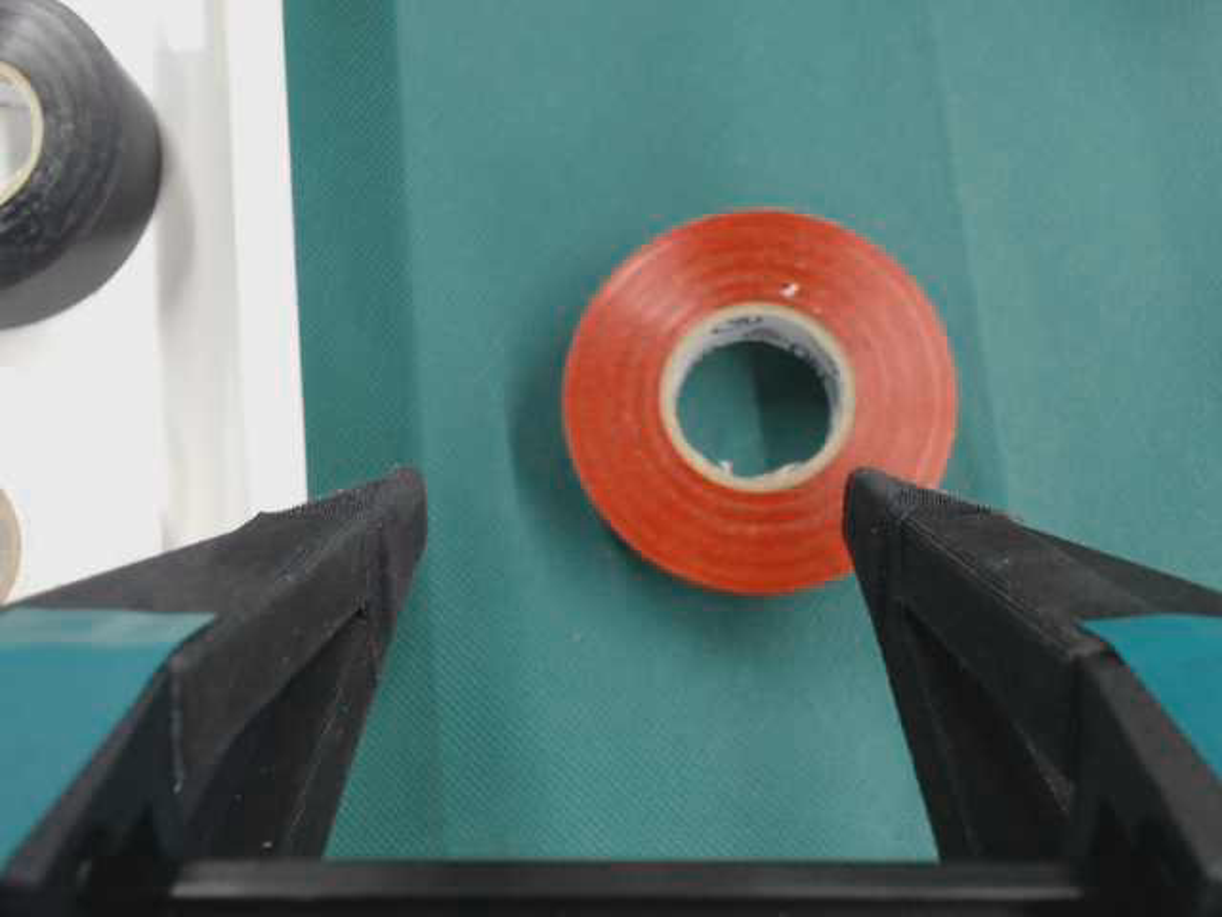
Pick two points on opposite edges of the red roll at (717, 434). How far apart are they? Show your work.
True size ~ 7.3 cm
Edges: (620, 535), (890, 259)
Apparent size = sqrt((890 - 620)**2 + (535 - 259)**2) = 386 px
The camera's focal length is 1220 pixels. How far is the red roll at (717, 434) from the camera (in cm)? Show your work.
Distance = focal length * true size / apparent size = 1220 * 7.3 / 386 = 23.1 cm
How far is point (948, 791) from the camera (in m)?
0.126
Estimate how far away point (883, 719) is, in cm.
23.3
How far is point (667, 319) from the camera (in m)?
0.232
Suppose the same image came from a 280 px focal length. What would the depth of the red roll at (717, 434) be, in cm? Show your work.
Distance = focal length * true size / apparent size = 280 * 7.3 / 386 = 5.3 cm
